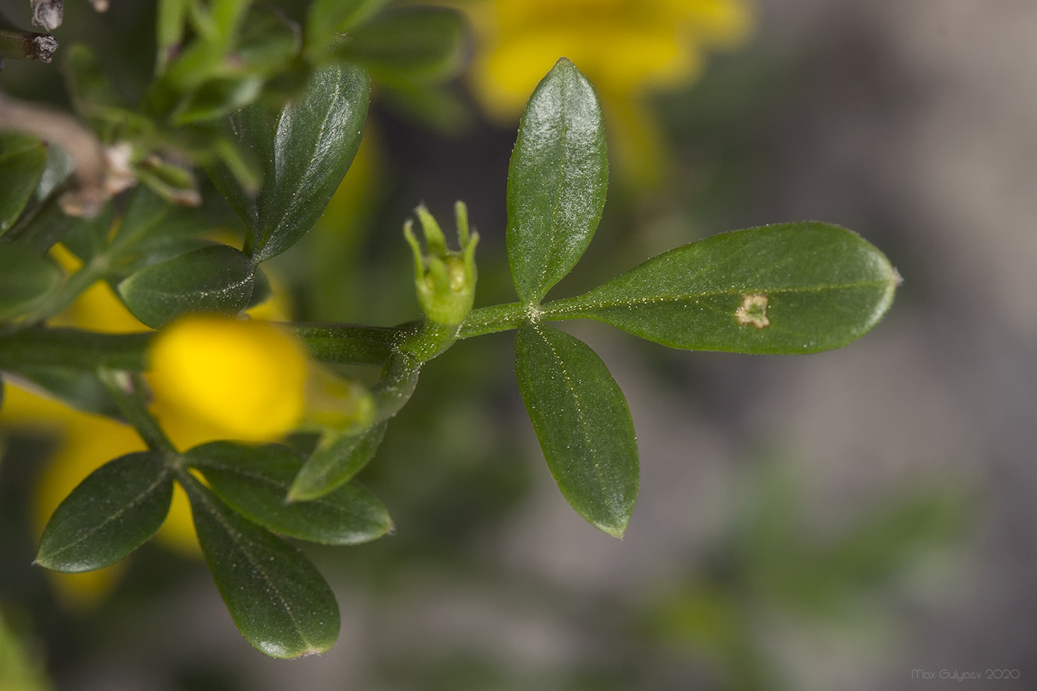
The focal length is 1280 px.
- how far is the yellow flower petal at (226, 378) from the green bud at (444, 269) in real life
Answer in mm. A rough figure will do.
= 10
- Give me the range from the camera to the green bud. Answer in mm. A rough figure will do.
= 53
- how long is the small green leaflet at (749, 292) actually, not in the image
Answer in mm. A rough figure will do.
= 16
